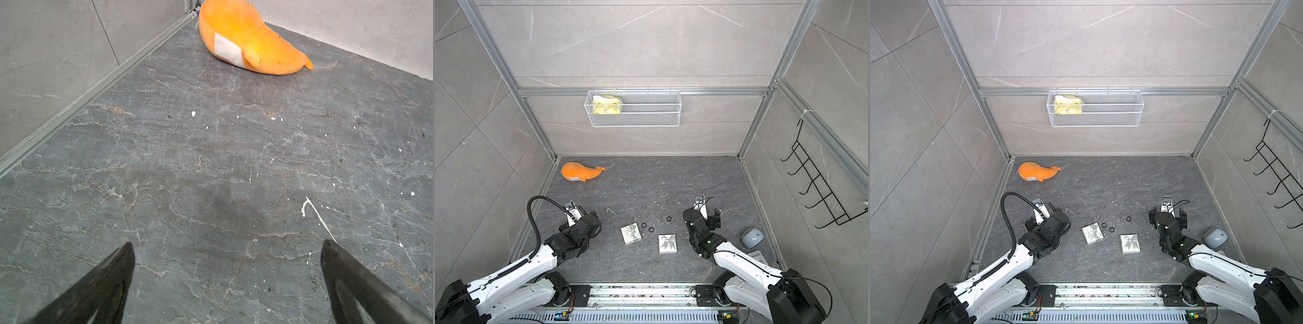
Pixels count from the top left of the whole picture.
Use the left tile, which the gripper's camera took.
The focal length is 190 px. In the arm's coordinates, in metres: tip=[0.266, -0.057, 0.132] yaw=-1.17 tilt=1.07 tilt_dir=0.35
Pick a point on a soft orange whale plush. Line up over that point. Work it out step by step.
Soft orange whale plush: at (248, 37)
Spot straight below the gripper: (216, 270)
Gap right in the image: about 0.037 m
Gap up in the image: about 0.306 m
Image right, in the arm's axes = (cos(yaw), sin(yaw)) = (cos(-1.17), sin(-1.17)) = (0.390, -0.921)
Image up, in the arm's axes = (-sin(yaw), cos(yaw)) = (0.921, 0.390)
Move = gap right * image right + gap up * image up = 0.037 * (0.390, -0.921) + 0.306 * (0.921, 0.390) = (0.296, 0.085) m
Goal = tip + move = (0.266, -0.057) + (0.296, 0.085) = (0.562, 0.028) m
Distance to move = sqrt(0.296^2 + 0.085^2) = 0.308 m
Already lined up (within 0.02 m)? 0.308 >= 0.02, so no
